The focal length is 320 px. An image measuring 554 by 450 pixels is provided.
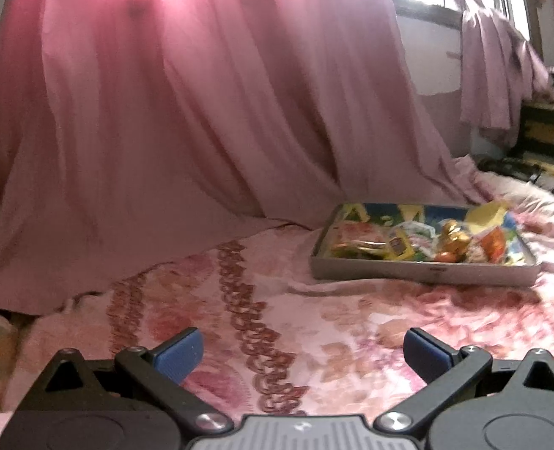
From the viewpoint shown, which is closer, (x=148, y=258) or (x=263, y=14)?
(x=148, y=258)

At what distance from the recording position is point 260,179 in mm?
661

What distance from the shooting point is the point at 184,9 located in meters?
0.472

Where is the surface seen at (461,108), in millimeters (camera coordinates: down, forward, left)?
(-393, 837, -578)

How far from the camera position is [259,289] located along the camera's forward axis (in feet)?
1.396

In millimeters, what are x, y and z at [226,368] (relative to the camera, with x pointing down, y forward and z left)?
(149, 305, 55)

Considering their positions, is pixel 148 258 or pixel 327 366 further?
pixel 148 258

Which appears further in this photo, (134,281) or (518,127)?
(518,127)

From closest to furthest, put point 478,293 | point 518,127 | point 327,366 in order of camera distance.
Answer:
point 327,366 < point 478,293 < point 518,127

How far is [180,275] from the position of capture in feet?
1.588

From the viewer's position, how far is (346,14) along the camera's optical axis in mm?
632

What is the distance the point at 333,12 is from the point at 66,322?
81.4 cm

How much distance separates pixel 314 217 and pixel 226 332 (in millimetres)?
381

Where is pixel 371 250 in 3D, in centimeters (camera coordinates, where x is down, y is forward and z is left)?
(3.6, 44.4, -13.7)

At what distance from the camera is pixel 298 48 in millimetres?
602

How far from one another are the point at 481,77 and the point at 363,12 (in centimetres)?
46.5

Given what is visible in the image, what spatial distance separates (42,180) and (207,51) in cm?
38.5

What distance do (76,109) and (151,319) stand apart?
0.409 meters

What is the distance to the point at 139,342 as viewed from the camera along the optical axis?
13.44 inches

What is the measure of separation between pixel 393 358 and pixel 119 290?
411 mm

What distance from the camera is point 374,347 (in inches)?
12.46

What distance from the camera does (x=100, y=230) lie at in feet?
1.794

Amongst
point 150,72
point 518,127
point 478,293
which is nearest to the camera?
point 478,293
